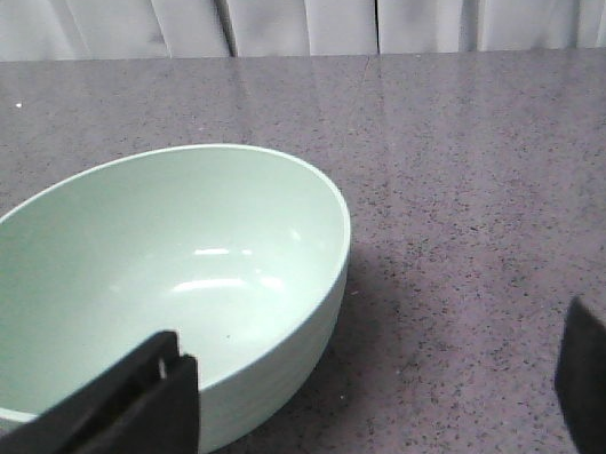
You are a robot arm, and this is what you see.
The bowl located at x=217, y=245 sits 11.1 inches from the gripper's fingertips.
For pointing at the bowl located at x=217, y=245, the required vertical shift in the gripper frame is down.
